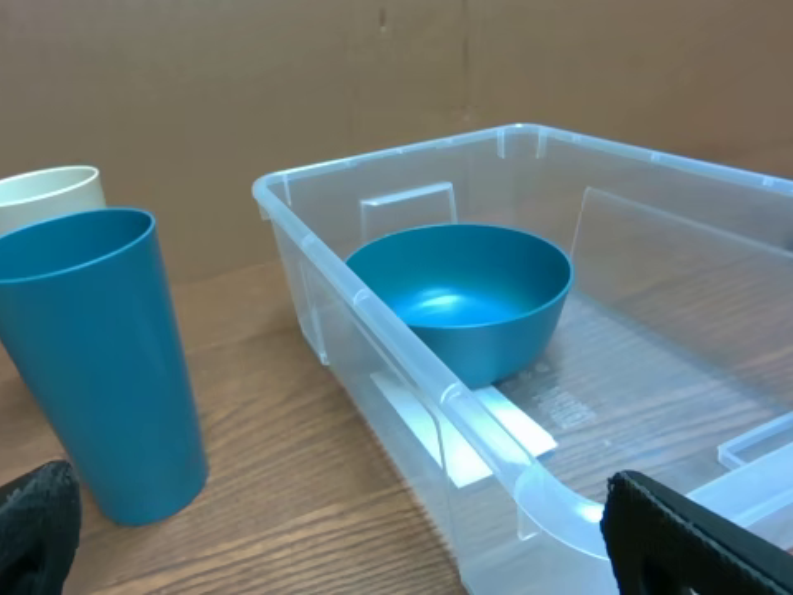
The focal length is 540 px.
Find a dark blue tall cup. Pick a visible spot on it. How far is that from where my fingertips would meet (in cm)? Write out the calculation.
Where the fingertips would meet: at (340, 489), depth ≈ 9.5 cm
Dark blue tall cup: at (66, 280), depth ≈ 22.9 cm
Forward = object depth - fingertip depth = 22.9 - 9.5 = 13.4 cm
Right of the fingertips ≈ -11.9 cm
Down from the fingertips ≈ -4.2 cm
Straight-line distance = sqrt(forward^2 + right^2 + down^2) = sqrt(13.4^2 + (-11.9)^2 + (-4.2)^2) = 18.4 cm
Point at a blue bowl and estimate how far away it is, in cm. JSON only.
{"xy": [470, 280], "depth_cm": 46.6}
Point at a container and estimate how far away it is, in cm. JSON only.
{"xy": [698, 379], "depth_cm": 36.6}
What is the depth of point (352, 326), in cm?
30.9
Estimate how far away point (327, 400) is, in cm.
39.6
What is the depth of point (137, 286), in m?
0.254
